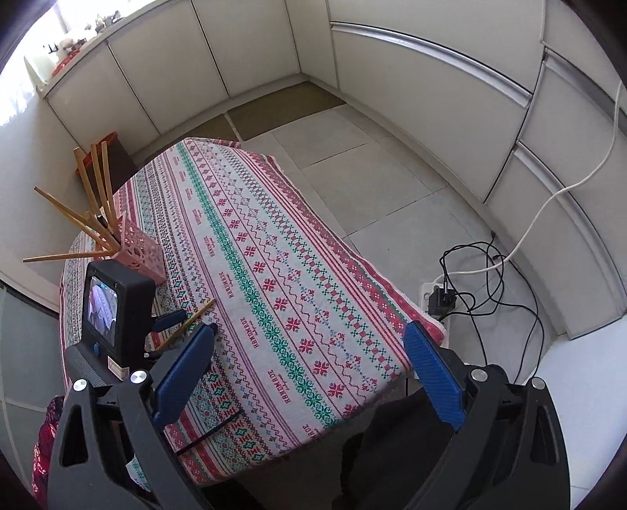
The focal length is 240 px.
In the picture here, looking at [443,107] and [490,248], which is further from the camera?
[490,248]

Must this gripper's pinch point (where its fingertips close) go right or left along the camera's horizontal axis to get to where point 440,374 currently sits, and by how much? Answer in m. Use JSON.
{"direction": "right", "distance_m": 0.047}

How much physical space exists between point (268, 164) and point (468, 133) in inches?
17.98

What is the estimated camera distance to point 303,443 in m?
0.200

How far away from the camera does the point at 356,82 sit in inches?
27.17

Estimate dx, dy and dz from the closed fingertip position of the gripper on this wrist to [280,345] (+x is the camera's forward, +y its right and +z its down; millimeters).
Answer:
(121, -32, 58)

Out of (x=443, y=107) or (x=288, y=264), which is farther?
(x=443, y=107)

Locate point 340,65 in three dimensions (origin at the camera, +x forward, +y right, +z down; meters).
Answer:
(0.691, 0.118, -0.732)

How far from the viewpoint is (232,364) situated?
249 millimetres

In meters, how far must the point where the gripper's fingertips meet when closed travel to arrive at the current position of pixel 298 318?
0.137

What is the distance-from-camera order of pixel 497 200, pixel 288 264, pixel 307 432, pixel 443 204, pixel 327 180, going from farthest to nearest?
1. pixel 327 180
2. pixel 443 204
3. pixel 497 200
4. pixel 288 264
5. pixel 307 432

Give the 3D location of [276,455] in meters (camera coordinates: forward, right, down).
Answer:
(0.195, -0.036, 0.212)

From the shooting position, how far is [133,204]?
41.8cm

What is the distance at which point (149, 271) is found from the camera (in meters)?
0.284

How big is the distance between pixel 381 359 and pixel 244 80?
128.4 centimetres

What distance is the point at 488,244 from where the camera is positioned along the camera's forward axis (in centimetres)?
51.6

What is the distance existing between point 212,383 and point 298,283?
15.9 centimetres

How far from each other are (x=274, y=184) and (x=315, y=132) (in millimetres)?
597

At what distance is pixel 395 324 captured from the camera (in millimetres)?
242

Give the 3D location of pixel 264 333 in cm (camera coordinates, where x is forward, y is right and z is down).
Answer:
(26.1, -5.0, 8.3)

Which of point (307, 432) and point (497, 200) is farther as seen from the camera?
point (497, 200)

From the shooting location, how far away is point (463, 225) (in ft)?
1.845

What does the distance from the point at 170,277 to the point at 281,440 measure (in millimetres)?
270

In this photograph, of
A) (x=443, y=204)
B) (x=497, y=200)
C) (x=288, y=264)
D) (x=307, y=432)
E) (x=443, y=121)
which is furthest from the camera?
(x=443, y=204)

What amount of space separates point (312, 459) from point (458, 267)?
56.7 centimetres

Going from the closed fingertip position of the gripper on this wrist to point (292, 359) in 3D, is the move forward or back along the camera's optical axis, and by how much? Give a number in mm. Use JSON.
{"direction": "forward", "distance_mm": 112}

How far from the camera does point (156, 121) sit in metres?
0.877
